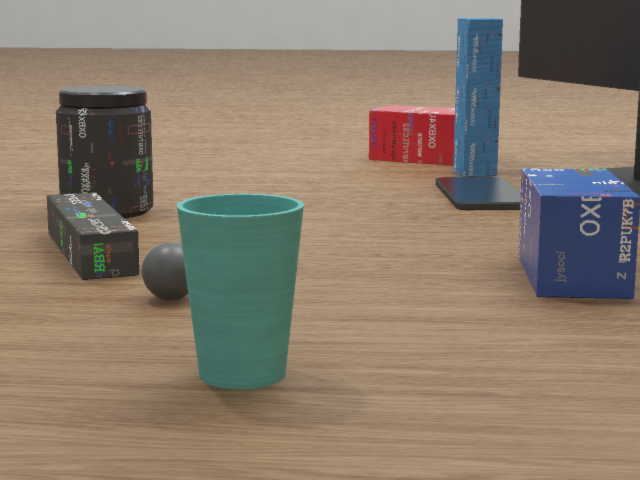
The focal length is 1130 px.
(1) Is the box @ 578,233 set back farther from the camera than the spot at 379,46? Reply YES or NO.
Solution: NO
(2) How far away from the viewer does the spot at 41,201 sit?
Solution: Roughly 115.4 centimetres from the viewpoint.
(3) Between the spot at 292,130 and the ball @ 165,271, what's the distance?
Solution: roughly 103.4 centimetres
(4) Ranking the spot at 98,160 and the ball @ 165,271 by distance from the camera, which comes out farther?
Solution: That's the spot at 98,160.
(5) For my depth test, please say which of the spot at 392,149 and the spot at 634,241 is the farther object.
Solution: My answer is the spot at 392,149.
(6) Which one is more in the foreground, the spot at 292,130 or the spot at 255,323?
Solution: Closer: the spot at 255,323
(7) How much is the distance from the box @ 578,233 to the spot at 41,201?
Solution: I'd say 59.6 centimetres.
